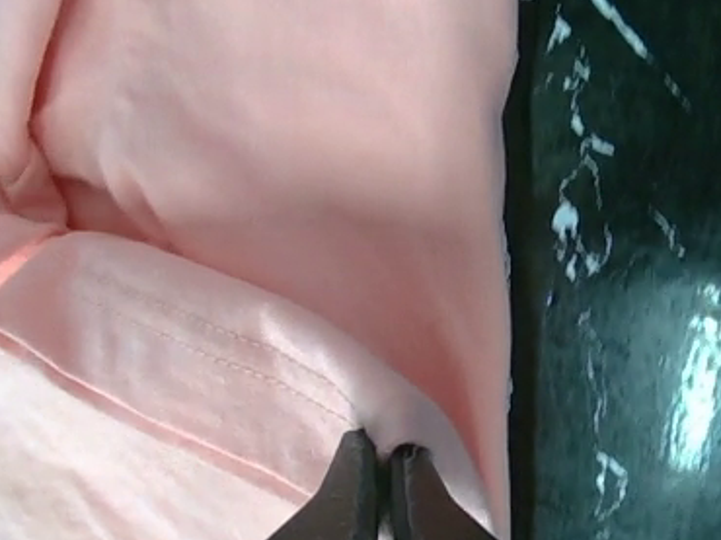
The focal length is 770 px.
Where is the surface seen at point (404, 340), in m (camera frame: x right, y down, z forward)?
(0.011, 0.018, 0.194)

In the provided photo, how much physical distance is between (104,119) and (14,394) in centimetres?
10.0

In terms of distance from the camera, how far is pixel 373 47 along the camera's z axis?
0.591 ft

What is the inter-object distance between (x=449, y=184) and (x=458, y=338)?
0.038m

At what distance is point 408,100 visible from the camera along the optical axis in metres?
0.180

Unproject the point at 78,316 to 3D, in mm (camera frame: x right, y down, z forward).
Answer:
(-71, 12, 196)

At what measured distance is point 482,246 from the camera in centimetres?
18.5

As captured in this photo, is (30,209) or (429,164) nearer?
(429,164)

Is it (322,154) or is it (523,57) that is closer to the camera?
(523,57)

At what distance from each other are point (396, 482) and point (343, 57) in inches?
4.24

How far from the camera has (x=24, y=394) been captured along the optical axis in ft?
0.818

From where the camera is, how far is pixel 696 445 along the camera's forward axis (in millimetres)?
187

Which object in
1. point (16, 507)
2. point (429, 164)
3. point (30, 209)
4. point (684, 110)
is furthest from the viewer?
point (16, 507)

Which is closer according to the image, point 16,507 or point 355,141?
point 355,141

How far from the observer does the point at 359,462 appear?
12.1 cm

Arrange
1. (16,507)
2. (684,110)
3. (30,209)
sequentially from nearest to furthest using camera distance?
(684,110) → (30,209) → (16,507)

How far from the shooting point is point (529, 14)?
17.0cm

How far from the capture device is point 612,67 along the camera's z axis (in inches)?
6.55

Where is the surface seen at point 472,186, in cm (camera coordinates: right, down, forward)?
(2.7, -1.9, 18.2)

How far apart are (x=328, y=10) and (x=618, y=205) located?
8.0cm

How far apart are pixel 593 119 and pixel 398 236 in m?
0.053

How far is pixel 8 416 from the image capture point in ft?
0.846

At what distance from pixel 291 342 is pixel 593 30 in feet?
0.305
